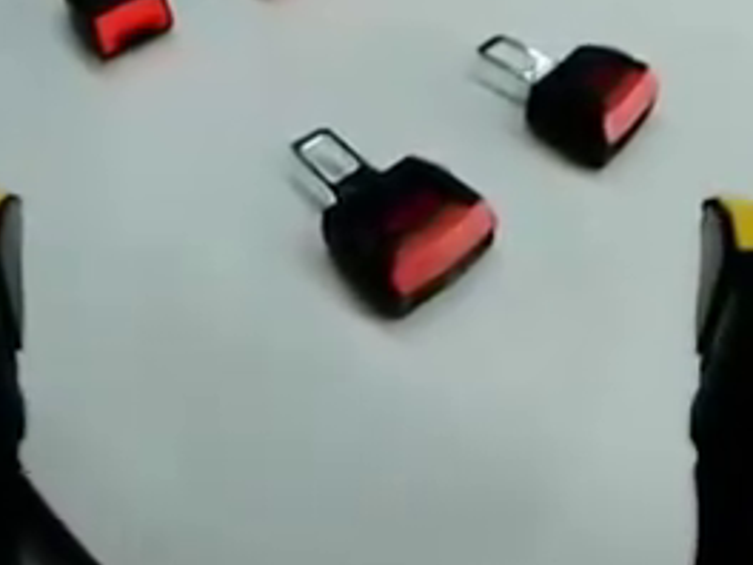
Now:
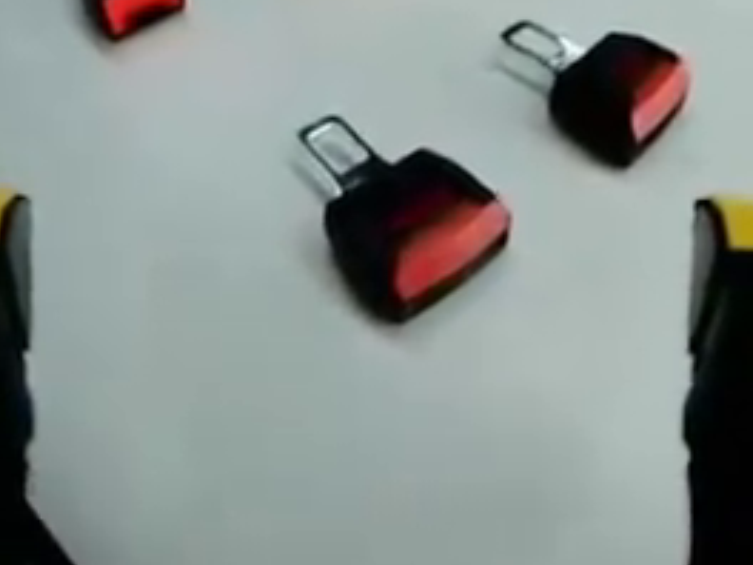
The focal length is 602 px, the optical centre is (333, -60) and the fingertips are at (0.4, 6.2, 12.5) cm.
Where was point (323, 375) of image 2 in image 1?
[326, 370]
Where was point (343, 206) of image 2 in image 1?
[339, 213]
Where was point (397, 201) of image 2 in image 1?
[389, 205]
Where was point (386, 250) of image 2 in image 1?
[381, 251]
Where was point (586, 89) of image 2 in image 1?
[559, 99]
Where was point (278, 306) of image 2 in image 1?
[273, 308]
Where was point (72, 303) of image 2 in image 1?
[77, 310]
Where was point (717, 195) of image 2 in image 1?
[721, 196]
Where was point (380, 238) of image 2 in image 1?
[375, 240]
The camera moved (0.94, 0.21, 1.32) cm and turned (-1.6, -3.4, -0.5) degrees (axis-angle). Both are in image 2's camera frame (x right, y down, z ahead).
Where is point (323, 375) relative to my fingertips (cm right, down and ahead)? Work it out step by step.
Same point in image 1: (326, 370)
Lens distortion: large, but it mostly cancels out here
Corrected for the turn = (326, 370) rotated by (1.6, 3.4, 0.5) degrees = (358, 346)
Parallax in x = 358 − 323 = 35 px
Pixels from centre = 358 − 333 = 25 px
Depth = (focal length × move right − pixels from centre × move ahead) / parallax = (602 × 0.94 − 25 × 1.32) / 35 = (565.88 − 33) / 35 = 532.88 / 35 = 15.2 cm
Right of the camera ≈ -0.3 cm
Down from the camera ≈ 13.6 cm
From the fingertips = (right, down, depth) − fingertips = (-0.3, 13.6, 15.2) − (0.4, 6.2, 12.5) = (-0.7, 7.4, 2.7) cm
Would the fingertips close on that exact spot? no
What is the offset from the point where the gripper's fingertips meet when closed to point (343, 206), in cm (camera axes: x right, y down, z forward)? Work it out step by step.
Same point in image 1: (339, 213)
Lens distortion: large, but it mostly cancels out here
Corrected for the turn = (339, 213) rotated by (1.6, 3.4, 0.5) degrees = (372, 194)
Parallax in x = 372 − 343 = 29 px
Pixels from centre = 372 − 333 = 39 px
Depth = (focal length × move right − pixels from centre × move ahead) / parallax = (602 × 0.94 − 39 × 1.32) / 29 = (565.88 − 51.48) / 29 = 514.4 / 29 = 17.7 cm
Right of the camera ≈ 0.3 cm
Down from the camera ≈ 8.4 cm
From the fingertips = (right, down, depth) − fingertips = (0.3, 8.4, 17.7) − (0.4, 6.2, 12.5) = (-0.1, 2.2, 5.2) cm
Would the fingertips close on that exact spot? no
